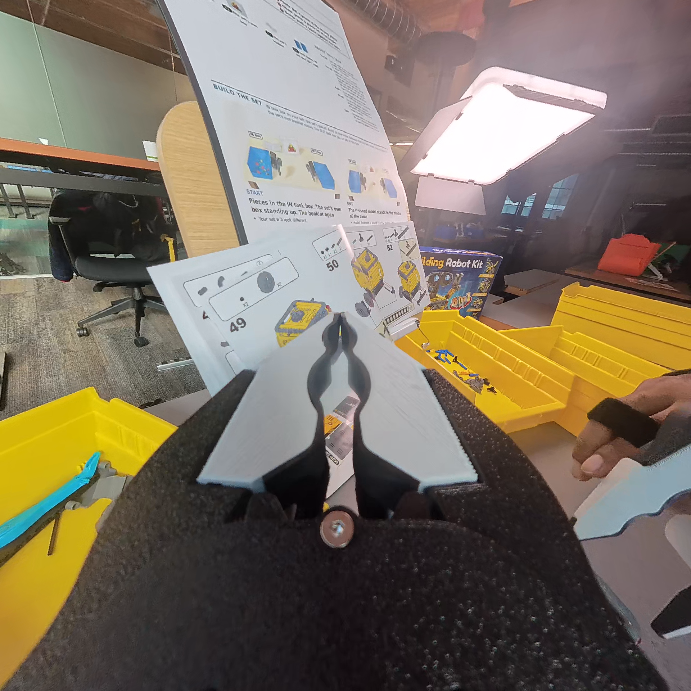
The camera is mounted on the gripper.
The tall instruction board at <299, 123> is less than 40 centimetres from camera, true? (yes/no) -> Yes.
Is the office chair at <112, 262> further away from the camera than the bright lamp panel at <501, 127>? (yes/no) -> Yes.
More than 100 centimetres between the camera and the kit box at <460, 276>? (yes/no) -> No.
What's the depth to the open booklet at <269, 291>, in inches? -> Estimated at 9.1 inches.
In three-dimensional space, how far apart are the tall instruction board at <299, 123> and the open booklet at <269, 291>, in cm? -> 18.1 centimetres or so.
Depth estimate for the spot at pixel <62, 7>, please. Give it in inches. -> Approximately 91.2 inches.
